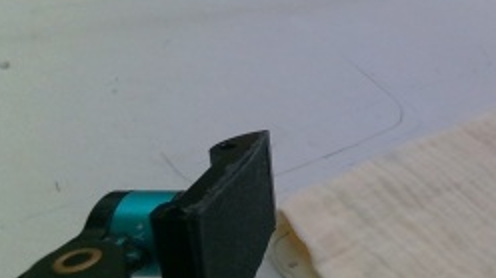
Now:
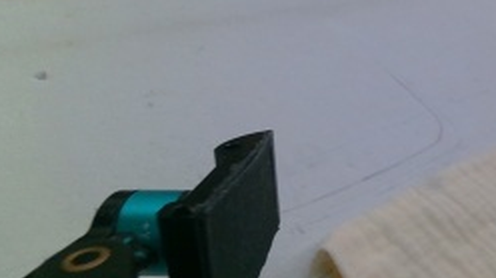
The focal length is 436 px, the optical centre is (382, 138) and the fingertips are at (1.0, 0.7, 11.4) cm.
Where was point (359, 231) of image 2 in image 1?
[315, 196]
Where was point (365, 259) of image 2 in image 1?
[320, 220]
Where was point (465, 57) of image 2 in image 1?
[428, 50]
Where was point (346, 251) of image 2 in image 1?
[302, 213]
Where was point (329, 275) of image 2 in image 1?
[285, 236]
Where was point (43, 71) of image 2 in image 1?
[5, 61]
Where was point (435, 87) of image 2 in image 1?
[397, 75]
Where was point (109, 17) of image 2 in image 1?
[75, 13]
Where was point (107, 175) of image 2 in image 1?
[69, 154]
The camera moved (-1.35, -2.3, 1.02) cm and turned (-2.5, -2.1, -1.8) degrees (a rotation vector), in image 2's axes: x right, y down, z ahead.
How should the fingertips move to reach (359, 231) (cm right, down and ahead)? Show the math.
Same point in image 1: (315, 196)
Lens distortion: small
Without the rotation = (315, 196) rotated by (2.5, 2.1, 1.8) degrees = (330, 175)
Parallax in y = 175 - 231 = -56 px
Pixels from centre = 175 - 138 = 37 px
Depth = (focal length * move down - pixels from centre * move ahead) / parallax = (436 * (-2.3) - 37 * 1.02) / (-56) = (-1002.8 - 37.74) / (-56) = -1040.54 / (-56) = 18.6 cm
Right of the camera = (x - centre x) * depth / focal length = (359 - 382) * 18.6 / 436 = -1.0 cm
Down from the camera = (y - centre y) * depth / focal length = (231 - 138) * 18.6 / 436 = 4.0 cm
From the fingertips = (right, down, depth) - fingertips = (-1.0, 4.0, 18.6) - (1.0, 0.7, 11.4) = (-2.0, 3.3, 7.2) cm
Would the fingertips close on that exact spot? no
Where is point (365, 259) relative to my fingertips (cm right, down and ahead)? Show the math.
Same point in image 1: (320, 220)
Lens distortion: small
Without the rotation = (320, 220) rotated by (2.5, 2.1, 1.8) degrees = (334, 198)
Parallax in y = 198 - 259 = -61 px
Pixels from centre = 198 - 138 = 60 px
Depth = (focal length * move down - pixels from centre * move ahead) / parallax = (436 * (-2.3) - 60 * 1.02) / (-61) = (-1002.8 - 61.2) / (-61) = -1064 / (-61) = 17.4 cm
Right of the camera = (x - centre x) * depth / focal length = (365 - 382) * 17.4 / 436 = -0.7 cm
Down from the camera = (y - centre y) * depth / focal length = (259 - 138) * 17.4 / 436 = 4.8 cm
From the fingertips = (right, down, depth) - fingertips = (-0.7, 4.8, 17.4) - (1.0, 0.7, 11.4) = (-1.7, 4.1, 6.0) cm
Would the fingertips close on that exact spot? no
